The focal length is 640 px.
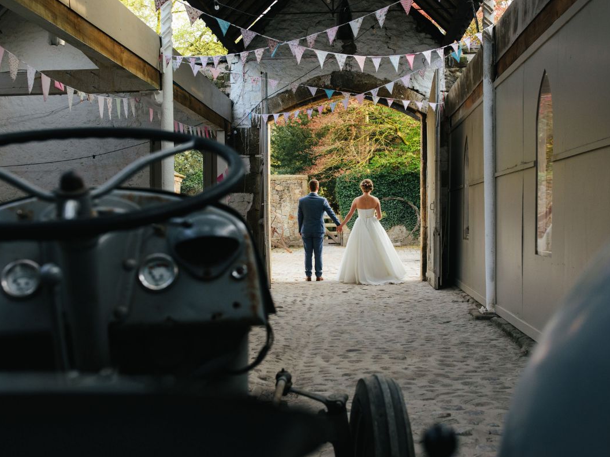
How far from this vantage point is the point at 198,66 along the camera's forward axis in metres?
7.52

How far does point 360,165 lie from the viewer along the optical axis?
21756 mm

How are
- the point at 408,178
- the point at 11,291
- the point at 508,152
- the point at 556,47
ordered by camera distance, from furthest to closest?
the point at 408,178
the point at 508,152
the point at 556,47
the point at 11,291

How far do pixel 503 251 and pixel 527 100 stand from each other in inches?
64.7

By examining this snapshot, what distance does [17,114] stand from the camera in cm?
925

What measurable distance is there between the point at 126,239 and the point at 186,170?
29233 mm

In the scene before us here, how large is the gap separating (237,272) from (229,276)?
0.02 m

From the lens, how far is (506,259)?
20.6ft

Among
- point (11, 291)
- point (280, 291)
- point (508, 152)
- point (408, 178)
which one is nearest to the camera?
point (11, 291)

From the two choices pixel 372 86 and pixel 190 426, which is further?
pixel 372 86

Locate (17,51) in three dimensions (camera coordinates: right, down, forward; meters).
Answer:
(-3.15, -1.94, 7.08)

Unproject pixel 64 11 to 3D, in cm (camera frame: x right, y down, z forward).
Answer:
(-172, -155, 461)

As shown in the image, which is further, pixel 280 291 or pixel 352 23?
pixel 280 291

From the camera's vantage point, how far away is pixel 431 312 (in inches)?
282

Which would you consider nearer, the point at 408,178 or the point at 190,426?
the point at 190,426

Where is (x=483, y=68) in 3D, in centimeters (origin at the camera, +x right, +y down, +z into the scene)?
(190, -170, 681)

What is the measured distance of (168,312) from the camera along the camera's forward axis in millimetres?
1326

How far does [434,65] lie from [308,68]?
195 cm

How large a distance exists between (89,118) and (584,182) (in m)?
7.36

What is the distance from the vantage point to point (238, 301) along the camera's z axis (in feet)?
4.53

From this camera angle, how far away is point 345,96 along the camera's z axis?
33.5 ft

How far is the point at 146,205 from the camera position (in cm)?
151

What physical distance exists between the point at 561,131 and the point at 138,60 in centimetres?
385
